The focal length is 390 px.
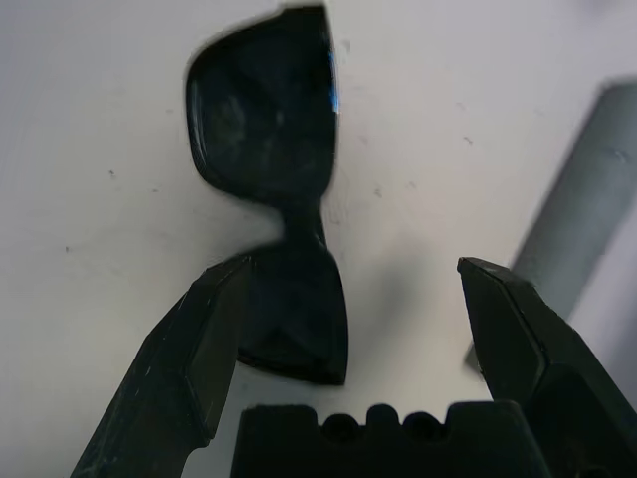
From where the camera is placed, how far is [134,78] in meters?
0.125

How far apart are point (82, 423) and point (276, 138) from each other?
5.35 inches

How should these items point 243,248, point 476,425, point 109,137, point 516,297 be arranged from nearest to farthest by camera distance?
point 476,425
point 516,297
point 109,137
point 243,248

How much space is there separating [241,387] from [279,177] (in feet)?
0.311

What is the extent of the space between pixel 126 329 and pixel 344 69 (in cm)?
12.7

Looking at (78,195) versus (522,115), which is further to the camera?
(522,115)

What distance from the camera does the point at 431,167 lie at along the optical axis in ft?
0.542

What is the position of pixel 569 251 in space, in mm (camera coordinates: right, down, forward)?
(112, 6, 173)

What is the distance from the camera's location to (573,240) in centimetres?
17.3

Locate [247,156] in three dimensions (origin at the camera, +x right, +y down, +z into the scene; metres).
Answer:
(-0.024, -0.027, 0.133)

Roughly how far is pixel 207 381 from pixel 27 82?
107mm

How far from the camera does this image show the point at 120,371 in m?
0.152

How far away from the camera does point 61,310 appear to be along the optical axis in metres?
0.139

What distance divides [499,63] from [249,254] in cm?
12.8

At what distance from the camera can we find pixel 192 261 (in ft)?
0.485

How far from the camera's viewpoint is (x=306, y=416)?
6.1 cm

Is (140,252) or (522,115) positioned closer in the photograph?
(140,252)

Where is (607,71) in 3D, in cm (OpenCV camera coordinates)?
(13.2, -7.5, 17.6)

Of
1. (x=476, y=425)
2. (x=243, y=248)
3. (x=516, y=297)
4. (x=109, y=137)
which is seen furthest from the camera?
(x=243, y=248)

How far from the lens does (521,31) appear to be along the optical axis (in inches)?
6.25

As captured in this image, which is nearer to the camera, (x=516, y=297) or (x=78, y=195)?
(x=516, y=297)

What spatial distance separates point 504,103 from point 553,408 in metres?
0.132

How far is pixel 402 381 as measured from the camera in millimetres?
195
